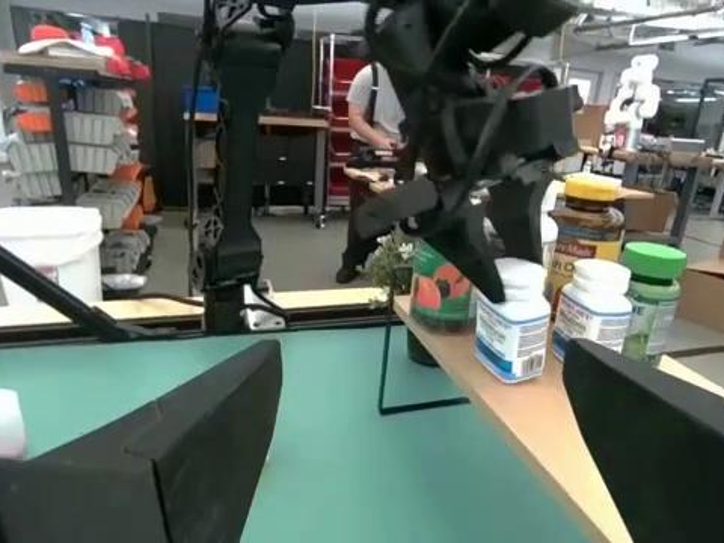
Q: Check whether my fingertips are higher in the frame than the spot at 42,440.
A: Yes.
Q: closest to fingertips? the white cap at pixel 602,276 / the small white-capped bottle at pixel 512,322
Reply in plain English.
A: The jaws are nearer to one of the white cap at pixel 602,276 and the small white-capped bottle at pixel 512,322, namely the small white-capped bottle.
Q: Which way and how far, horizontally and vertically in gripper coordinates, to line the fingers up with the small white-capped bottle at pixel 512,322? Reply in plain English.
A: To line the gripper up with the small white-capped bottle at pixel 512,322 in its own frame, it should move 8.6 cm to the right and 9.7 cm down.
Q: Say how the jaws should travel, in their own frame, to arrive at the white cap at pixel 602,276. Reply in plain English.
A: In the tool frame, the offset from the fingertips to the white cap at pixel 602,276 is 15.7 cm to the right, 7.3 cm down and 24.1 cm forward.
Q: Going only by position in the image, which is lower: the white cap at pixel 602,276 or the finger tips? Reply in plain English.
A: In the image, the finger tips appear lower than the white cap at pixel 602,276.
